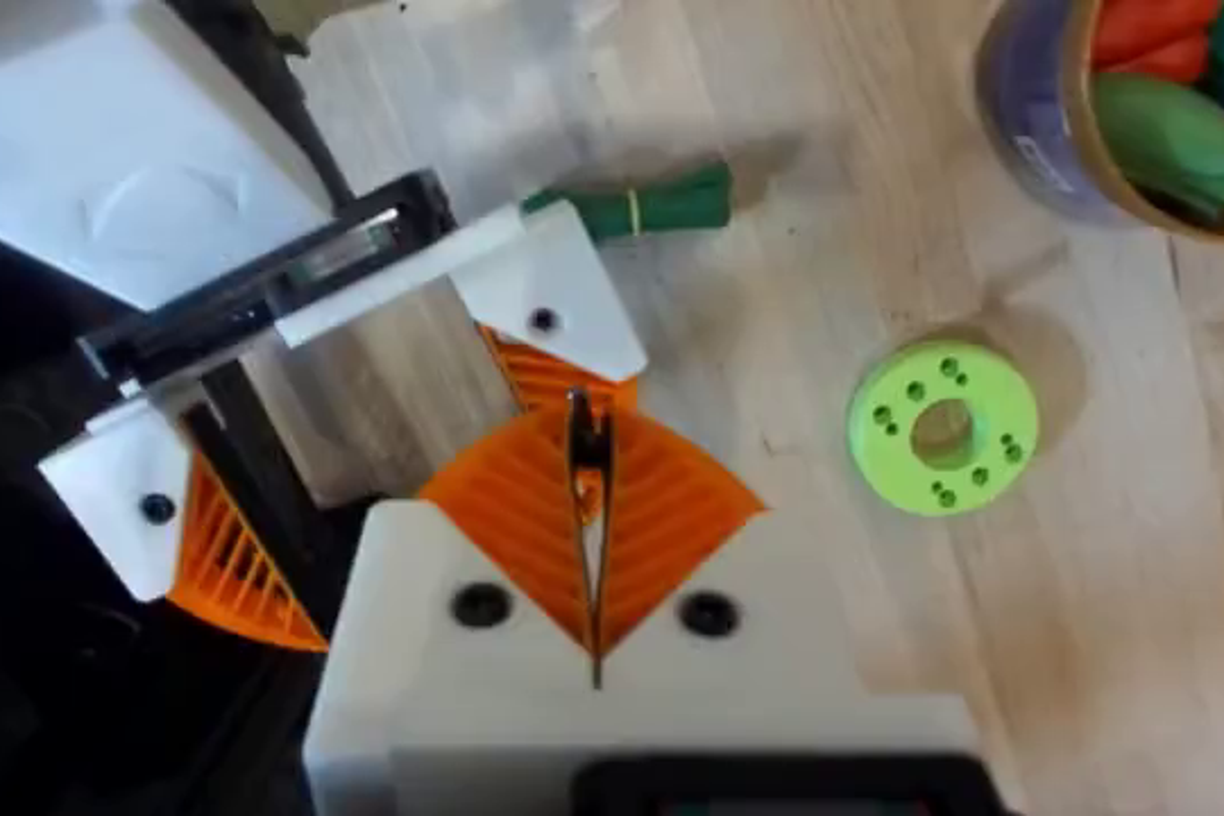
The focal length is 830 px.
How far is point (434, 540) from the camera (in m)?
0.158
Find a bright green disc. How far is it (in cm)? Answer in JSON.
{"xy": [941, 425], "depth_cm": 42.1}
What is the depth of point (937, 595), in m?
0.451
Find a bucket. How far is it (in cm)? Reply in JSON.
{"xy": [1039, 137], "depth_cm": 32.8}
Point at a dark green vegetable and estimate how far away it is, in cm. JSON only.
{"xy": [658, 205], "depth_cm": 37.4}
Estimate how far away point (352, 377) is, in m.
0.425
